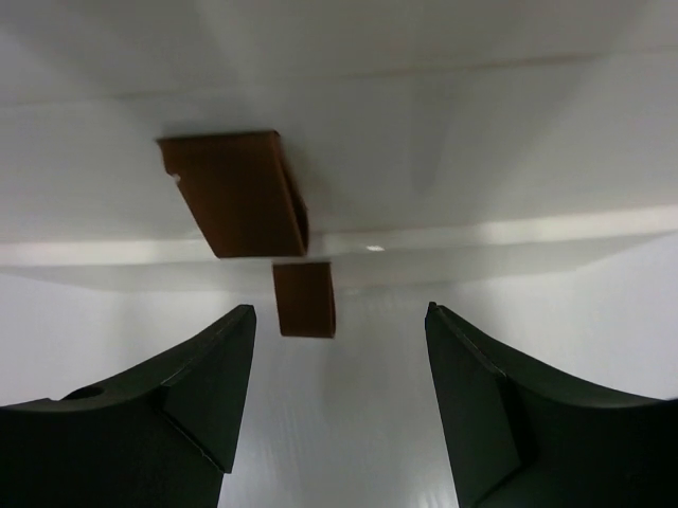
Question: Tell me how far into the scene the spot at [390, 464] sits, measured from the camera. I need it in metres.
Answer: The spot at [390, 464] sits about 0.177 metres away.

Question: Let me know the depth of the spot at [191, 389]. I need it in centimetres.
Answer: The spot at [191, 389] sits about 9.0 centimetres away.

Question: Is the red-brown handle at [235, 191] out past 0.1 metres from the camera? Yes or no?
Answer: no

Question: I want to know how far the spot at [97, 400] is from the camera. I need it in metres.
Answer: That's 0.071 metres.

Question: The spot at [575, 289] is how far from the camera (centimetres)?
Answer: I'd say 18.5 centimetres.

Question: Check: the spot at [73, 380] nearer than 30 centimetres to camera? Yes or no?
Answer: yes

